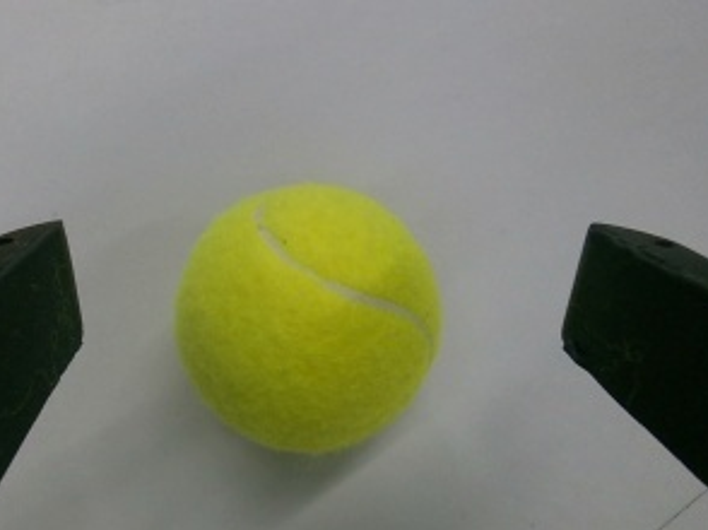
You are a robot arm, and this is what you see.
How wide should I open the fingers to get around the fuzzy yellow-green tennis ball?
[A] 6.0 cm
[B] 10.2 cm
[C] 3.5 cm
A
Compute the depth of the fuzzy yellow-green tennis ball in camera coordinates.
[A] 24.0 cm
[B] 15.7 cm
[C] 10.3 cm
[D] 36.7 cm
C
